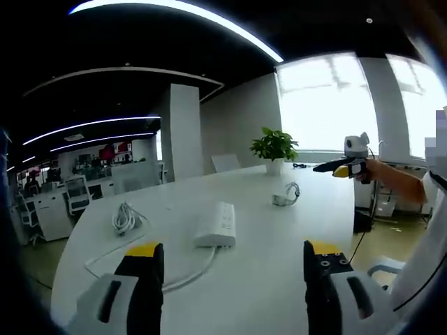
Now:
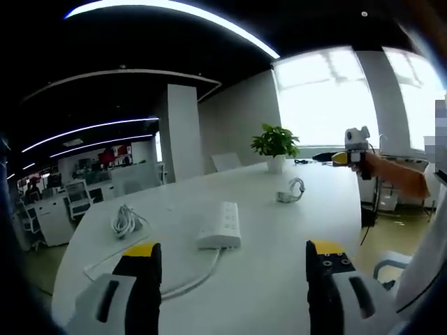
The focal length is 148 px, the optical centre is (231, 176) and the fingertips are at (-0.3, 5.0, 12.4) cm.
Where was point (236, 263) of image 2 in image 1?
[232, 262]
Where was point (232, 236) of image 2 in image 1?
[227, 236]
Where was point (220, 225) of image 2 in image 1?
[217, 225]
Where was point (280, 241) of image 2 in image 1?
[274, 242]
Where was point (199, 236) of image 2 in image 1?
[196, 235]
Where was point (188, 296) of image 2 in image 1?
[184, 291]
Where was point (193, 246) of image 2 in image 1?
[191, 244]
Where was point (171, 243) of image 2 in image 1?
[170, 241]
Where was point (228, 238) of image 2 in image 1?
[223, 237]
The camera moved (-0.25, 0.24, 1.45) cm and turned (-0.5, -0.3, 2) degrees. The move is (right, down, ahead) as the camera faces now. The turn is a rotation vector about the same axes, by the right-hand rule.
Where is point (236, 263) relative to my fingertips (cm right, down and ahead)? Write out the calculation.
Match in image 1: (232, 262)
Lens distortion: too large to triangulate
Estimated depth ≈ 23.4 cm
Right of the camera ≈ 0.9 cm
Down from the camera ≈ 15.7 cm
From the fingertips = (right, down, depth) - fingertips = (0.9, 15.7, 23.4) - (-0.3, 5.0, 12.4) = (1.2, 10.7, 11.0) cm
Would closing now pinch that exact spot? no
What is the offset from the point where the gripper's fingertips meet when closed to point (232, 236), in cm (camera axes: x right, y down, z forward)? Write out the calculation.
Match in image 1: (227, 236)
Lens distortion: small
Without the rotation = (227, 236) rotated by (0.5, 0.3, -2) degrees = (230, 235)
Disparity in x = 230 - 232 = -2 px, too small to triangulate
Estimated depth ≈ 28.4 cm
Right of the camera ≈ 0.2 cm
Down from the camera ≈ 12.3 cm
From the fingertips = (right, down, depth) - fingertips = (0.2, 12.3, 28.4) - (-0.3, 5.0, 12.4) = (0.5, 7.3, 16.0) cm
Would closing now pinch that exact spot? no
